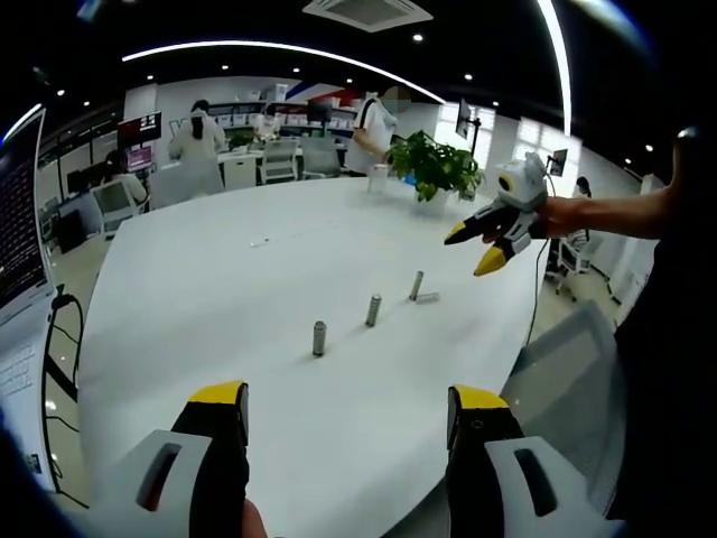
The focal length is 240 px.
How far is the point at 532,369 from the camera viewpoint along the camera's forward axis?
0.303m

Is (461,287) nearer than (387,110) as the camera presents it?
Yes

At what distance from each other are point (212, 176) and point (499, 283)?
143.7 cm

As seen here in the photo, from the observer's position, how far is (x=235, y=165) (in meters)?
2.420

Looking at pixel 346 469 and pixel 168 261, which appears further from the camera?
pixel 168 261

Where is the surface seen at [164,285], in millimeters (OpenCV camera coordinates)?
(-386, 12, 373)

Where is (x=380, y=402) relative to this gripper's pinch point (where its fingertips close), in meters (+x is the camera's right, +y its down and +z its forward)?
(0.030, 0.090, 0.142)

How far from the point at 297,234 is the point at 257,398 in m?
0.453

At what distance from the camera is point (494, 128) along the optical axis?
4.173 metres

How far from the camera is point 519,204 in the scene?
267 millimetres

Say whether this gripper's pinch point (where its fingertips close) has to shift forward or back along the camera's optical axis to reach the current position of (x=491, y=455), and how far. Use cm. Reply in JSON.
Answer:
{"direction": "back", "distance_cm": 6.7}

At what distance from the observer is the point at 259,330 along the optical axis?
0.328m

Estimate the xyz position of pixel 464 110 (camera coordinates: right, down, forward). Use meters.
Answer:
(1.036, -1.567, 1.607)

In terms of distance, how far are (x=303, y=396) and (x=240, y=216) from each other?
0.628m

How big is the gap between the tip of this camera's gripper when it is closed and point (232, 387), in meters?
0.064

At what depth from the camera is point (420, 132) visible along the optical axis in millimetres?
799

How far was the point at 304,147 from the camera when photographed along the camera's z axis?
210.9 centimetres

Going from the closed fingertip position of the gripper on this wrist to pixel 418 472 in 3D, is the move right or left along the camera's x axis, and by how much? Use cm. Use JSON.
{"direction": "right", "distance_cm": 6.6}

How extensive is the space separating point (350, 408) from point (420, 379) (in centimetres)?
10.4

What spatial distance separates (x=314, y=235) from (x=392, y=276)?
24.6 centimetres

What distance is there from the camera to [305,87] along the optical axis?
4599mm

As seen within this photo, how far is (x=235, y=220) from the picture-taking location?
2.177 feet

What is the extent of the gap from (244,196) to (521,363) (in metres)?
1.069

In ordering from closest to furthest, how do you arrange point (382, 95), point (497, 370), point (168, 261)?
point (497, 370) < point (168, 261) < point (382, 95)

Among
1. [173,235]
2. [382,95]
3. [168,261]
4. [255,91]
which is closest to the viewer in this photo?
[168,261]

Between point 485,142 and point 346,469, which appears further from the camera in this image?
point 485,142

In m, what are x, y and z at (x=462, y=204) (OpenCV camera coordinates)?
(0.636, -0.435, 1.229)
